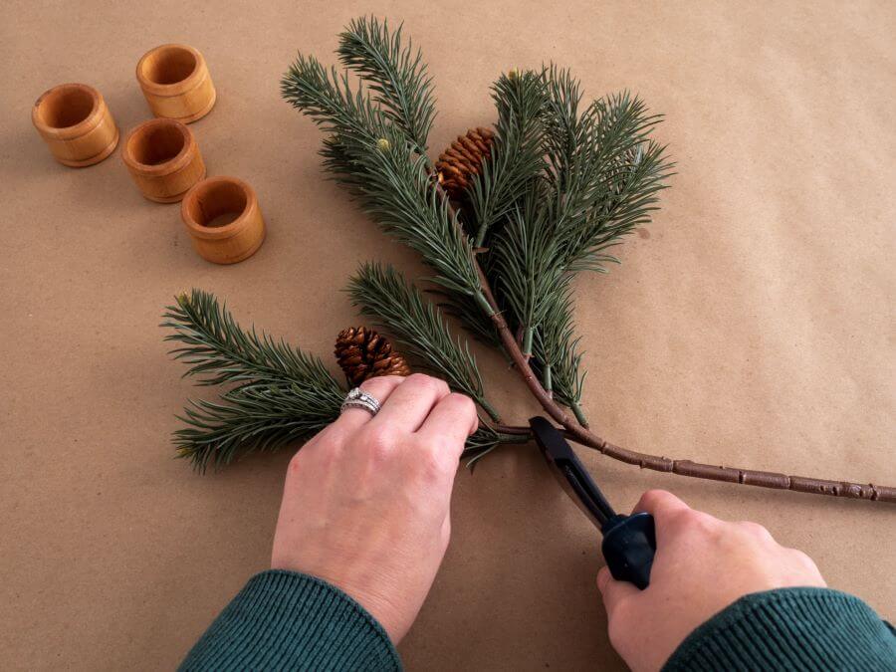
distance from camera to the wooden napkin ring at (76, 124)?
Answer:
599 millimetres
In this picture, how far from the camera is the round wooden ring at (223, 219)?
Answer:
592 millimetres
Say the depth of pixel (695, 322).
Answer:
568 millimetres
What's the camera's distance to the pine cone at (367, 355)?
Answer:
509 millimetres
